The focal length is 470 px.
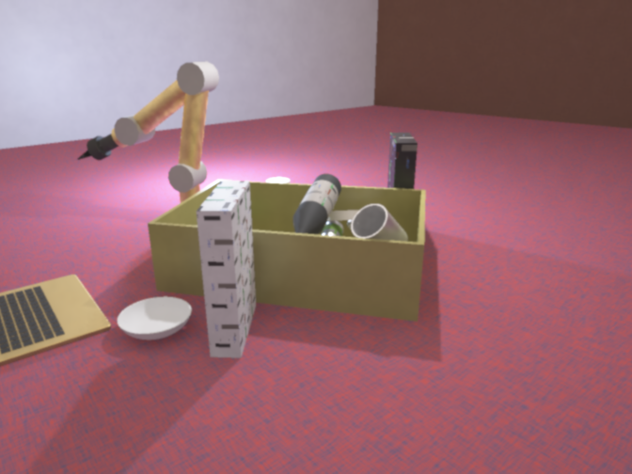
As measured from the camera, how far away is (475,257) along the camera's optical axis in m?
1.294

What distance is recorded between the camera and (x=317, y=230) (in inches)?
42.85

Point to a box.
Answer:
[228,266]

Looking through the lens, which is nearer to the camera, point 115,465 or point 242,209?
point 115,465

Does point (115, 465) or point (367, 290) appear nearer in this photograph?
point (115, 465)

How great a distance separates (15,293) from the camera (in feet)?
3.481

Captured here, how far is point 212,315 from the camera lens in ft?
2.729

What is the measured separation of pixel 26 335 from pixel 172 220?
0.396 meters

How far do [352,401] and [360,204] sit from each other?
67.4cm

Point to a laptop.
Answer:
[0, 314]

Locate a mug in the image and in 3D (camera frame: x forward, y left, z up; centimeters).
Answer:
[373, 222], at (103.7, -12.5, 3.2)

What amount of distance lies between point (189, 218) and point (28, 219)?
2.506 feet

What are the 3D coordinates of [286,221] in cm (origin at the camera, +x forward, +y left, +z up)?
(139.8, 8.8, 4.6)

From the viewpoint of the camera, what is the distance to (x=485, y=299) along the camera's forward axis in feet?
3.531

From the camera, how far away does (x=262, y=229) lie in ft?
4.671

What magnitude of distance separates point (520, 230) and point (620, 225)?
1.061 ft

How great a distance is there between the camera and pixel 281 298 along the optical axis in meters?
1.039

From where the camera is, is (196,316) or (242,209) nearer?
(242,209)

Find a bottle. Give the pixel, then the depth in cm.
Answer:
(317,205), 110.6 cm

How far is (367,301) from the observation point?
3.267 ft

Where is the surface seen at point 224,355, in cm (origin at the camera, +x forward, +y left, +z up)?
(86.2, 16.8, -21.9)
